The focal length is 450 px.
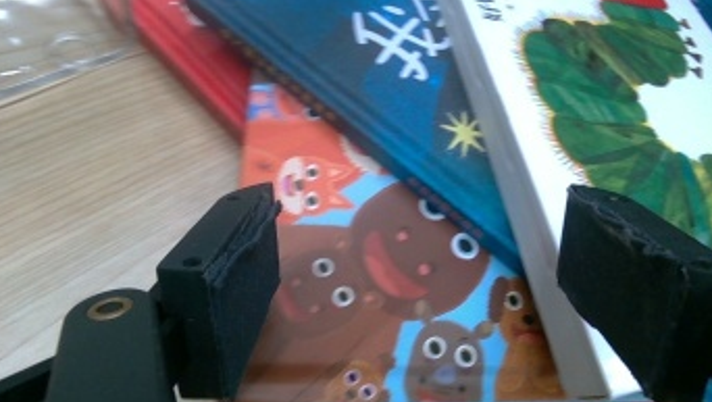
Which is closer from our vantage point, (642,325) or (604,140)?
(642,325)

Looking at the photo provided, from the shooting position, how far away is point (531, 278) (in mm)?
132

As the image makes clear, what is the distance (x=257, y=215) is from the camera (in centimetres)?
8.7

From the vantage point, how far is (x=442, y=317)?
0.130 meters

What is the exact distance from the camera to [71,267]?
13.2 cm

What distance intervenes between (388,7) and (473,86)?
0.147 ft

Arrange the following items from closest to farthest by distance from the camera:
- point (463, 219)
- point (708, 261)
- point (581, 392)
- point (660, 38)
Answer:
point (708, 261), point (581, 392), point (463, 219), point (660, 38)

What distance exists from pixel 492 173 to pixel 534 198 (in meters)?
0.020

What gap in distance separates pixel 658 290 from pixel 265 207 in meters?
0.070

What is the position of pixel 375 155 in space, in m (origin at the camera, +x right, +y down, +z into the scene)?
(0.007, -0.015, 0.145)

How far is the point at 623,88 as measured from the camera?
161mm

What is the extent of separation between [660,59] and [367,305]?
155mm

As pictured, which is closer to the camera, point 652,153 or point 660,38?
point 652,153

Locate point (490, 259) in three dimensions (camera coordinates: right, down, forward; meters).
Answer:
(0.043, 0.019, 0.142)

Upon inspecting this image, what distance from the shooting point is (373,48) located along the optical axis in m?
0.157

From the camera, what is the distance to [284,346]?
4.57 inches

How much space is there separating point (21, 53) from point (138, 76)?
36mm

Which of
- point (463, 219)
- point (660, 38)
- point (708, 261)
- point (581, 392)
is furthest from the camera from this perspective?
point (660, 38)

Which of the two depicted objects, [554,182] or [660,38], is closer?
[554,182]

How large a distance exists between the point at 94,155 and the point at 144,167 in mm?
15

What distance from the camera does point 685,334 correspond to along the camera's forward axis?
0.214 ft

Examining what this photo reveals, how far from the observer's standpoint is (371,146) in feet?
0.471

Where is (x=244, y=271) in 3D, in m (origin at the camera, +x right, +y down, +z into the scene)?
(-0.019, 0.012, 0.078)
